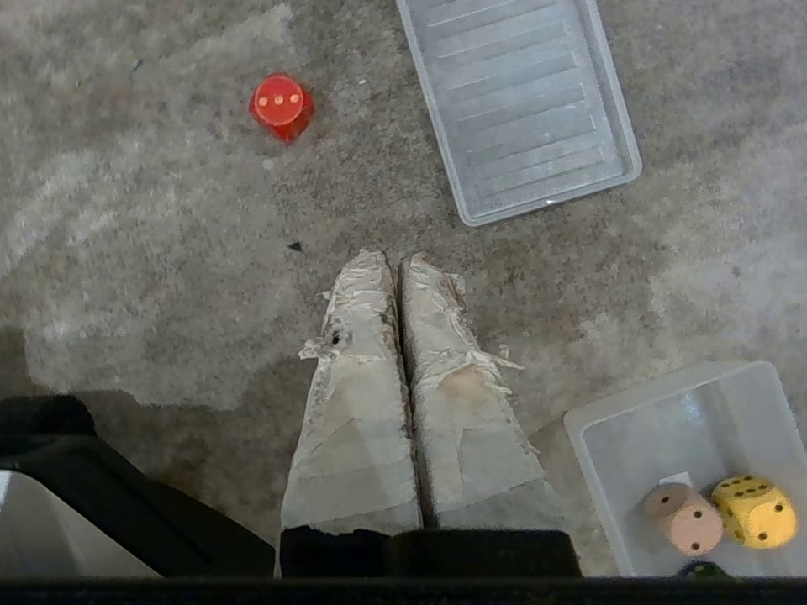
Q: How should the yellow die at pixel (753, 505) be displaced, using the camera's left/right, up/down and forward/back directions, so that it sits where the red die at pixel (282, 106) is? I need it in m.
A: 0.429 metres to the left, 0.368 metres up, 0.021 metres forward
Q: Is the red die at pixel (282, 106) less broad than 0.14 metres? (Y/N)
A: Y
